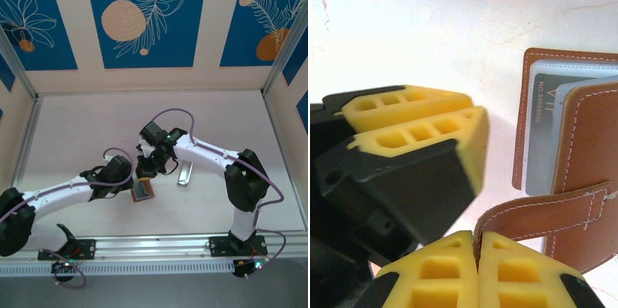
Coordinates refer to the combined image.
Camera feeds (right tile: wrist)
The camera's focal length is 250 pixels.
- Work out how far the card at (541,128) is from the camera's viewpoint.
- The camera is 16.2 cm from the card at (541,128).
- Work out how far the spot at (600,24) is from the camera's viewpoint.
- The camera is 12.8 cm from the spot at (600,24).
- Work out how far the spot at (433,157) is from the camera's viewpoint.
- The camera is 9.2 cm from the spot at (433,157).
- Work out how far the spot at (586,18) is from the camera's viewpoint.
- The camera is 13.1 cm from the spot at (586,18).
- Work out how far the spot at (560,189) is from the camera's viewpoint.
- The camera is 10.9 cm from the spot at (560,189).
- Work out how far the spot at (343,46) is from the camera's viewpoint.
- The camera is 28.5 cm from the spot at (343,46).
